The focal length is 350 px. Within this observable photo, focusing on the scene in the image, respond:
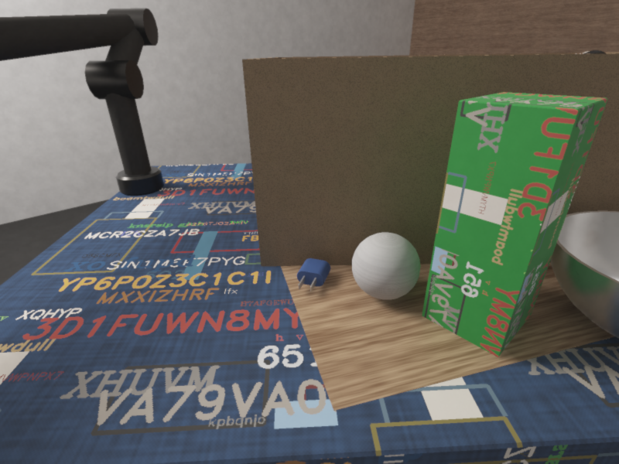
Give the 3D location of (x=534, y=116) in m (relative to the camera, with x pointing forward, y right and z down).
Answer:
(0.210, 0.137, -0.070)

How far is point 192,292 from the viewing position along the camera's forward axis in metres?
0.37

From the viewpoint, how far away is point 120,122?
579mm

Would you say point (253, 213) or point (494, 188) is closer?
point (494, 188)

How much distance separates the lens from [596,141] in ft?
1.13

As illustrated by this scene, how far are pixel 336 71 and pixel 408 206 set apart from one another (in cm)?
15.6

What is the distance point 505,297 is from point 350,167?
183mm

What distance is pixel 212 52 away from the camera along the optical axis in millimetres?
2406

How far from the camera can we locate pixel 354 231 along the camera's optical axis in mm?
389

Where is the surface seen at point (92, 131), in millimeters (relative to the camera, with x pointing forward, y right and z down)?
(2101, -1320, -609)

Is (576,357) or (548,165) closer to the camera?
(548,165)

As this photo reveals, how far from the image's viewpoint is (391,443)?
221mm

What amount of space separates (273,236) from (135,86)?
0.39 m

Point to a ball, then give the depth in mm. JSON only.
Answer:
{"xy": [385, 266], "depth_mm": 313}

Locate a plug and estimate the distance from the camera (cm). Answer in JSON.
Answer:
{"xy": [313, 273], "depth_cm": 36.5}

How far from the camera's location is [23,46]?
427 millimetres

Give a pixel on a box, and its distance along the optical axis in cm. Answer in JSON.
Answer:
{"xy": [504, 209], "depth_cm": 24.0}

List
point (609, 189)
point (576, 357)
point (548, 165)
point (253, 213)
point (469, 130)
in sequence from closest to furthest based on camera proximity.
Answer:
1. point (548, 165)
2. point (469, 130)
3. point (576, 357)
4. point (609, 189)
5. point (253, 213)

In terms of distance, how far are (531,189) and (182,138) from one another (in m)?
2.56

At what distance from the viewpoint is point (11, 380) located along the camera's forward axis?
0.27 m
